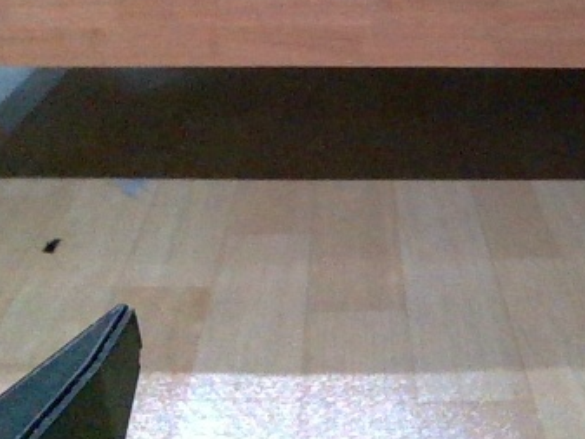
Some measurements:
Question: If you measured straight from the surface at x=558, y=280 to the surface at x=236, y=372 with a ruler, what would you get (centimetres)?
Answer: About 44.2 centimetres

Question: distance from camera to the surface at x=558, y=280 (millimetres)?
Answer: About 913 millimetres

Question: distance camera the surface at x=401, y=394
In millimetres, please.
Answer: About 783 millimetres

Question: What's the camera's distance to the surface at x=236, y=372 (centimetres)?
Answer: About 82.6 centimetres

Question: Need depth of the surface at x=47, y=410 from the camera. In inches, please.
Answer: About 3.2 inches

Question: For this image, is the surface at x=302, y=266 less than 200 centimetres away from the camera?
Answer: Yes

